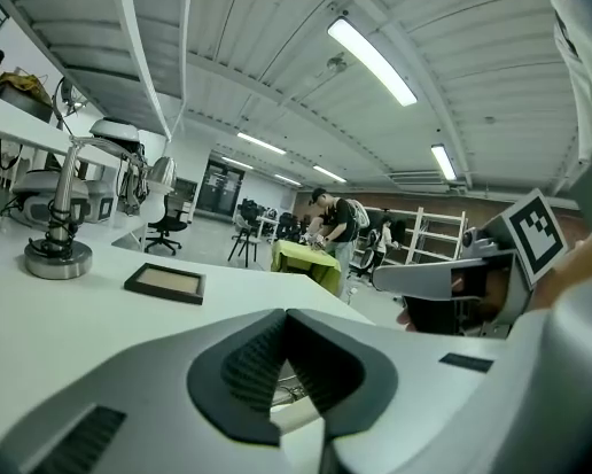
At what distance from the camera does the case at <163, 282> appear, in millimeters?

Around 286 millimeters.

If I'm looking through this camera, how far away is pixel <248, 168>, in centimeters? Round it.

Around 434 centimeters.

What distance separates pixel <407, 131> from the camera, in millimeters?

Around 2283 millimeters.

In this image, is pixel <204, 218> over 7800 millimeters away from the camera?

No.

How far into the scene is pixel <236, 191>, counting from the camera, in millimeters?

Around 4453 millimeters.

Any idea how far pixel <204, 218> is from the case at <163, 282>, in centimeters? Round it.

Around 462 centimeters.

